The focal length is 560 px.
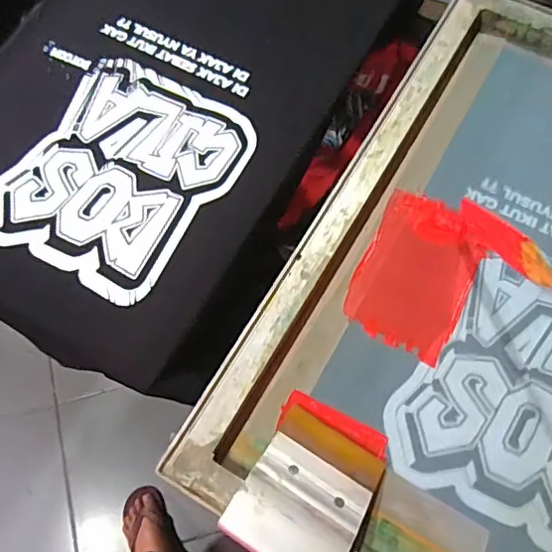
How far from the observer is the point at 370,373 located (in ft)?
1.778

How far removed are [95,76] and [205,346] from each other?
36.4 cm

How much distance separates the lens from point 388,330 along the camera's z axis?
55.6 centimetres

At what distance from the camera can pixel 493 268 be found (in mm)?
582

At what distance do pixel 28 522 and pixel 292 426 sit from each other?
3.591 ft

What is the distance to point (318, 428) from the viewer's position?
0.518 metres

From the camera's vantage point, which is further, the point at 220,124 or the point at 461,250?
the point at 220,124

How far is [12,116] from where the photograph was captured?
643mm

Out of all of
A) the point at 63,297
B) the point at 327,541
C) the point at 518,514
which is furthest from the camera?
the point at 63,297

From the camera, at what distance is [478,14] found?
68.0 centimetres

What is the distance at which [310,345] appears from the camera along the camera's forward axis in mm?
550

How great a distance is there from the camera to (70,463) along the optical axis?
136.0 cm

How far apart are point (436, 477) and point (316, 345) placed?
0.520 ft

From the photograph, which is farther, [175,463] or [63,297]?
[63,297]

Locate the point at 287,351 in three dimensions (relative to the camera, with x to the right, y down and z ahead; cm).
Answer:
(1.1, 7.5, 54.8)

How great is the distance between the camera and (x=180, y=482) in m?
0.476

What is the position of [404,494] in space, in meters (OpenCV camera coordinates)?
(0.113, 0.194, 0.498)

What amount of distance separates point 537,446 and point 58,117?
613 mm

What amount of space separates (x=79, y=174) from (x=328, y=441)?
0.392 meters

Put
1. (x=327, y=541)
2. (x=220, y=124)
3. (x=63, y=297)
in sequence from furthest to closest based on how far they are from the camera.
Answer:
(x=220, y=124)
(x=63, y=297)
(x=327, y=541)

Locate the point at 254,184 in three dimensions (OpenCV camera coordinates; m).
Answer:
(-0.024, -0.100, 0.616)

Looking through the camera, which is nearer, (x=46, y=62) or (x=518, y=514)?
(x=518, y=514)

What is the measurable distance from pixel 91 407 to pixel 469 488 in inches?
44.07
